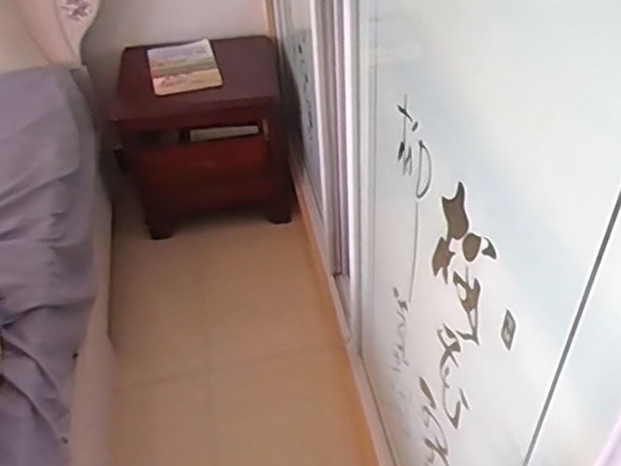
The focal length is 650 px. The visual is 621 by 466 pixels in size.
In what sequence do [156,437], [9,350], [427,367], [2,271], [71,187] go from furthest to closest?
[156,437] > [71,187] > [2,271] > [9,350] > [427,367]

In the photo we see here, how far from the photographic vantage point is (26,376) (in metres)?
1.096

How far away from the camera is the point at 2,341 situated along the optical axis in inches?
43.81

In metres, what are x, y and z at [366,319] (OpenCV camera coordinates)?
(0.117, 0.178, 1.325)

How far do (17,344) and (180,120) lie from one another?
0.695 meters

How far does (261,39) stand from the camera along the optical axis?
178.8 centimetres

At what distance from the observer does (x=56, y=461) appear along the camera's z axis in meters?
1.078

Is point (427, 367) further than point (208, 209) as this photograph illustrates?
No

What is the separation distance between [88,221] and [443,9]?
1.005m

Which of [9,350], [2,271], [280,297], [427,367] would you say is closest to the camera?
[427,367]

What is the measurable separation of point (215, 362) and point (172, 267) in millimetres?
306

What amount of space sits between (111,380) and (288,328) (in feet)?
1.408

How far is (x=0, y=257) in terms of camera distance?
125.0 centimetres

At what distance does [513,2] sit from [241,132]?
791 mm

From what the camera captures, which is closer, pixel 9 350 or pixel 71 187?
pixel 9 350

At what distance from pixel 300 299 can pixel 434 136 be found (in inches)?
25.16

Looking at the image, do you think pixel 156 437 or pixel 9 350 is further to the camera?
pixel 156 437

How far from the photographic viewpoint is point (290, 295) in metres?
1.705

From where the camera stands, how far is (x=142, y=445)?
1526 mm

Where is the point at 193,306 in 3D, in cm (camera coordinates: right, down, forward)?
(-30.0, 18.9, 168.9)

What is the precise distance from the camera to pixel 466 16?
5.474 ft

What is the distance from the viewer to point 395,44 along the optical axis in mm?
1671

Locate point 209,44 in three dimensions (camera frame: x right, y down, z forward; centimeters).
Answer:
(-25.6, -48.1, 168.1)
